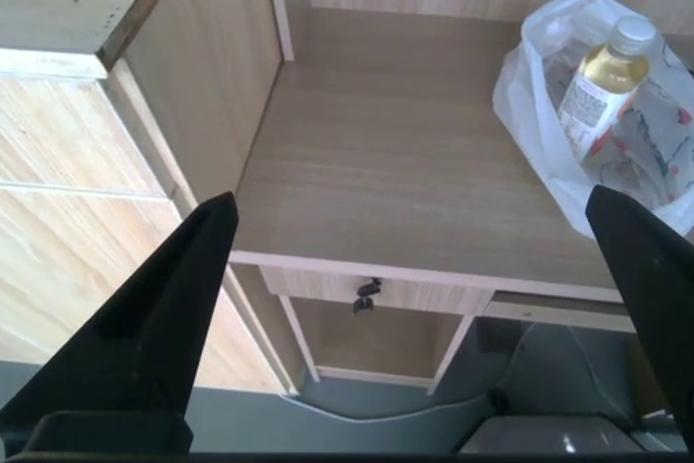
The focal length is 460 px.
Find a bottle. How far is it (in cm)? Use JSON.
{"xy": [613, 69], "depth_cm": 44.3}
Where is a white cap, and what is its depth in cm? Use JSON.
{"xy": [632, 36], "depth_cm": 41.7}
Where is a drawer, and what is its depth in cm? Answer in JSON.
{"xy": [430, 297], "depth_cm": 55.7}
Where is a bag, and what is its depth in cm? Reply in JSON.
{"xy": [657, 162], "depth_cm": 52.1}
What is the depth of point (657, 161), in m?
0.52
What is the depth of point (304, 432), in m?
1.02
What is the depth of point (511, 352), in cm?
109.9
